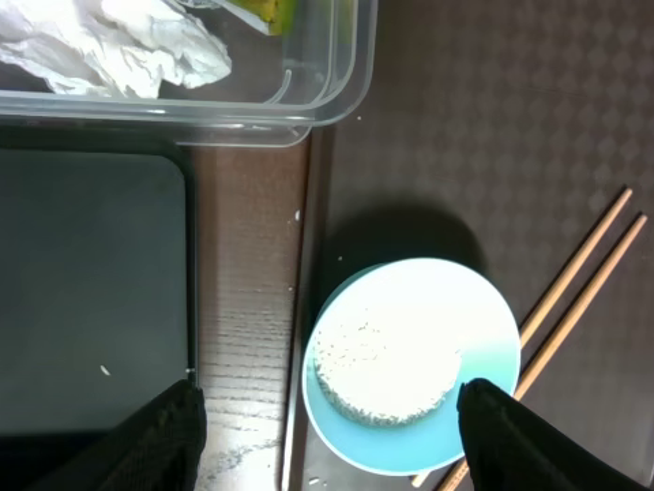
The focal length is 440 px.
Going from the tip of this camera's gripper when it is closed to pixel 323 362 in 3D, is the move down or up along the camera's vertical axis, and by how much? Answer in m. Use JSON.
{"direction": "down", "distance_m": 0.034}

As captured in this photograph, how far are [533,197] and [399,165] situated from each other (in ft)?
0.300

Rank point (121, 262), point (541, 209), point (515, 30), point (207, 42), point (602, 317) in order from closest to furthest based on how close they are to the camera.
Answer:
1. point (207, 42)
2. point (121, 262)
3. point (515, 30)
4. point (541, 209)
5. point (602, 317)

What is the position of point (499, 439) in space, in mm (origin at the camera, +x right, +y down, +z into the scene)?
(29, 33, 74)

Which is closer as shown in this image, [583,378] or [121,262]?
[121,262]

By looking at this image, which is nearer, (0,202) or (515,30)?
(0,202)

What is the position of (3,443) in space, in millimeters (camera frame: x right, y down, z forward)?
(-179, 110, 243)

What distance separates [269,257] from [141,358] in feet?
0.300

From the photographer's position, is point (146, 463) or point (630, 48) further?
point (630, 48)

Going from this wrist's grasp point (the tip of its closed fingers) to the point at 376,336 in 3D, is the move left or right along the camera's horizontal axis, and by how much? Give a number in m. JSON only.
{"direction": "right", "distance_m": 0.030}

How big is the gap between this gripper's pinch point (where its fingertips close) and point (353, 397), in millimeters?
180

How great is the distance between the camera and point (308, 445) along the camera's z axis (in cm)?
27.8

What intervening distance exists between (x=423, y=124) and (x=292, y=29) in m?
0.090

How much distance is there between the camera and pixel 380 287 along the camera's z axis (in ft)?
0.846

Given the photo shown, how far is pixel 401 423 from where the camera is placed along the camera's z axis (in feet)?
0.887

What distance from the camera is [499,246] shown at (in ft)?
0.917

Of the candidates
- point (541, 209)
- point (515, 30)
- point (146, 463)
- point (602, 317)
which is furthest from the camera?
point (602, 317)

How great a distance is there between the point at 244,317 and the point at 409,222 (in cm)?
11.2

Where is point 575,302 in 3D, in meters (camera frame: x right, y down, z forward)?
(0.168, 0.038, 0.297)

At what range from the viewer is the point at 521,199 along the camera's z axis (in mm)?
277

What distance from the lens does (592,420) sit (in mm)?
315

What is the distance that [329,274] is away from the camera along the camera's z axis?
0.261 meters

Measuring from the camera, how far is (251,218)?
0.820 feet

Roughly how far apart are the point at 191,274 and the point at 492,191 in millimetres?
186

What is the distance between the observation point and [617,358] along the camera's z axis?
12.24 inches

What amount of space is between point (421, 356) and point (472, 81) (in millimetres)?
167

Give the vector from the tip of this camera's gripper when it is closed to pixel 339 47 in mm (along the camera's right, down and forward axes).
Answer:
(5, -103, 58)
